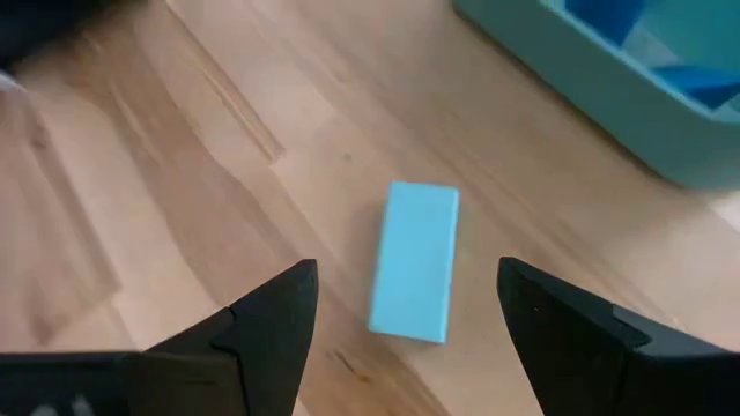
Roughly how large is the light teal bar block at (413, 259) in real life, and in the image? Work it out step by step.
Physical size ≈ 6.1 cm
Endpoints: (406, 337), (421, 184)
Apparent size = √((421 − 406)² + (337 − 184)²) = 154 px
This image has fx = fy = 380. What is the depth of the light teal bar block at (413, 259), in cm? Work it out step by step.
Distance = focal length × physical size / apparent size = 380 × 6.1 / 154 = 15.1 cm
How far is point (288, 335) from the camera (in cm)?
8.0
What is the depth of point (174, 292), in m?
0.170
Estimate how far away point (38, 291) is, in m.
0.179
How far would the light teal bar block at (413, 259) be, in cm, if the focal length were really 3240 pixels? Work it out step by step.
Distance = focal length × physical size / apparent size = 3240 × 6.1 / 154 = 128.3 cm
